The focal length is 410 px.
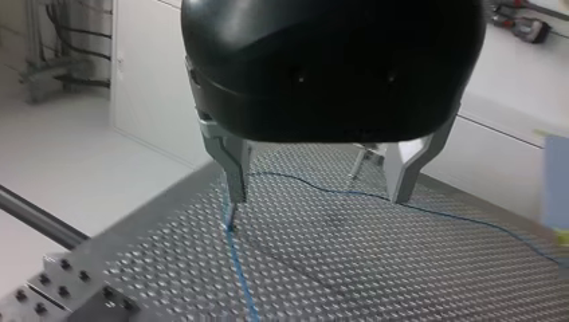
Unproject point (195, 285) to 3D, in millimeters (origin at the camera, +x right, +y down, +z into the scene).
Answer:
(-124, 147, 537)

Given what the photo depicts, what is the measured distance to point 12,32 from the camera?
91.80 inches

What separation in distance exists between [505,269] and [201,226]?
548 millimetres

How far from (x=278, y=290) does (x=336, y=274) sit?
0.103m

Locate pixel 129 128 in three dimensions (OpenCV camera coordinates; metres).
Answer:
(-0.770, -0.220, 1.972)

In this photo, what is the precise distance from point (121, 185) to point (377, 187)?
1219 millimetres

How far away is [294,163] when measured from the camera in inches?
34.10

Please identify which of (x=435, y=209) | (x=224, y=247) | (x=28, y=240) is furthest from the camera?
(x=28, y=240)

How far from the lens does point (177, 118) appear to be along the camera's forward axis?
1.827 meters

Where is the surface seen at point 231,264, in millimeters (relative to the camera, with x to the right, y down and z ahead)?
(-83, 131, 583)

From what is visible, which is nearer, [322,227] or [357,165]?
[322,227]

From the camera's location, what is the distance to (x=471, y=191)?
138.9 centimetres

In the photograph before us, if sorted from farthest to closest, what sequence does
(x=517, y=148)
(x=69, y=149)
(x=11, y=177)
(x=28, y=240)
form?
(x=69, y=149)
(x=11, y=177)
(x=28, y=240)
(x=517, y=148)

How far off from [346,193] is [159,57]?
4.122ft

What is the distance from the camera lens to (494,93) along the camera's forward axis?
1463 mm

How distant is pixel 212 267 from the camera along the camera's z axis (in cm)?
57.0

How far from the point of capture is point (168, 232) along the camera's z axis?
60.3 cm

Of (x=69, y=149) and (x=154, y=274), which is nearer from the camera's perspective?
(x=154, y=274)

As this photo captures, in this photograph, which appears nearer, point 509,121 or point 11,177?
point 509,121

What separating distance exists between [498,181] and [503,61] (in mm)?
425

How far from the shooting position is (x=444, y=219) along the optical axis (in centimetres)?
83.2

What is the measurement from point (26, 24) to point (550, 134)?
222.0 cm

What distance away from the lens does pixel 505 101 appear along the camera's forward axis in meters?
1.455
